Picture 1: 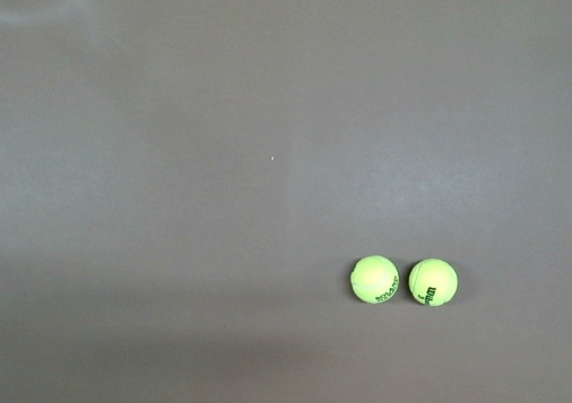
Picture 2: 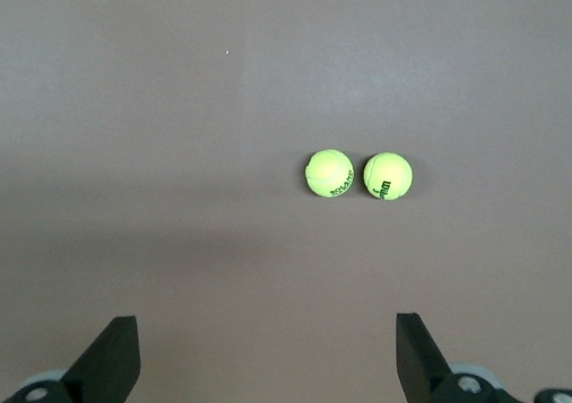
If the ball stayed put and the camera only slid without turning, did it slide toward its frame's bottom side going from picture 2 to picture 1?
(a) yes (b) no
b
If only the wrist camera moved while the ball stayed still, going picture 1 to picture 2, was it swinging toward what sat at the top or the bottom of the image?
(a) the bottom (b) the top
a
